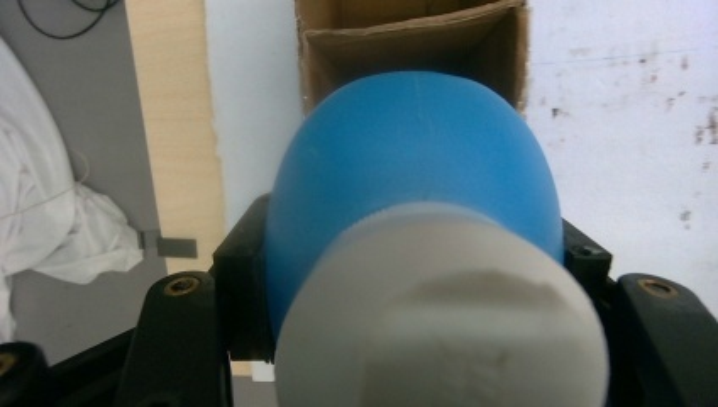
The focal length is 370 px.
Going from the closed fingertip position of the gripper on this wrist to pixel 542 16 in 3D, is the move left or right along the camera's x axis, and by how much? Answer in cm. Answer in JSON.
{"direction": "right", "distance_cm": 14.0}

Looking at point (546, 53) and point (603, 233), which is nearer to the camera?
point (546, 53)

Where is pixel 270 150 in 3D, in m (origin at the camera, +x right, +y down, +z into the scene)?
(-0.085, -0.052, 0.351)

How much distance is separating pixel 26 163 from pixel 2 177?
69 mm

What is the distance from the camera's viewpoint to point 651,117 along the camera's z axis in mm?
302

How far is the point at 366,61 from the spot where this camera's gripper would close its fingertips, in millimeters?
136

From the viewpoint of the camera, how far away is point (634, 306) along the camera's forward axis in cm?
7.5

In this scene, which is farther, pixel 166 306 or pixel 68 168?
pixel 68 168

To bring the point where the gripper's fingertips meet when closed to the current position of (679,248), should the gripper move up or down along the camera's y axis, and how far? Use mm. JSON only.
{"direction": "down", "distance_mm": 31}

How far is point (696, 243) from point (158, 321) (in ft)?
1.353

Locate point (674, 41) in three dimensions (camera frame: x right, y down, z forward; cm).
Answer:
(25.1, -12.9, 29.1)

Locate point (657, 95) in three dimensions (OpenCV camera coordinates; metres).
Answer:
(0.245, -0.089, 0.299)

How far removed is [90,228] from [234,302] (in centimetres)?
129.7

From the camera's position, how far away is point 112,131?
1088 millimetres

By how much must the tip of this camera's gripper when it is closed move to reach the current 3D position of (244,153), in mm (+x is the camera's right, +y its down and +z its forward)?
(-121, -56, 242)

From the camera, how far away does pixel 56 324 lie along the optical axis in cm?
124.2

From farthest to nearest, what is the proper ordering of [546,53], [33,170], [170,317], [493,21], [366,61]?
[33,170], [546,53], [366,61], [493,21], [170,317]

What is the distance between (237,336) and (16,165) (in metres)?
1.396

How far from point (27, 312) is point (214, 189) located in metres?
1.365

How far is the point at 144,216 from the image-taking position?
3.696 ft

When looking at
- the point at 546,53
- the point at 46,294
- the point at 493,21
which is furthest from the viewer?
the point at 46,294

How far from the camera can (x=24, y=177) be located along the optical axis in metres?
1.081

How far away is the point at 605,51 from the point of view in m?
0.297

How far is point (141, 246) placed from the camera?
3.710ft

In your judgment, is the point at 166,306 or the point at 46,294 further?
the point at 46,294

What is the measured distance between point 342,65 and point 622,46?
0.239 metres

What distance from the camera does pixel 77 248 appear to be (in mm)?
1131
